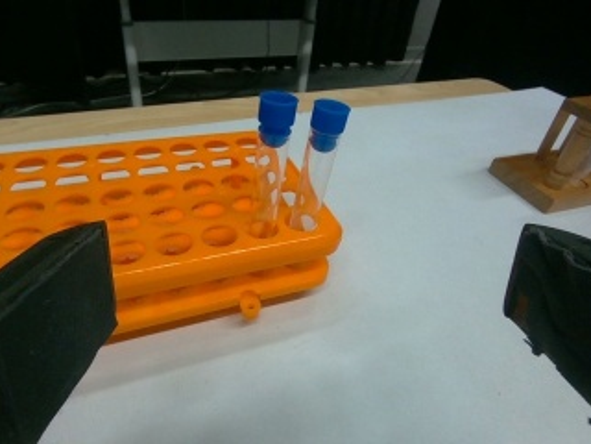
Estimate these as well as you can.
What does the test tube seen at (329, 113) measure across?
0.014 meters
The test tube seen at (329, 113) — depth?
0.171 meters
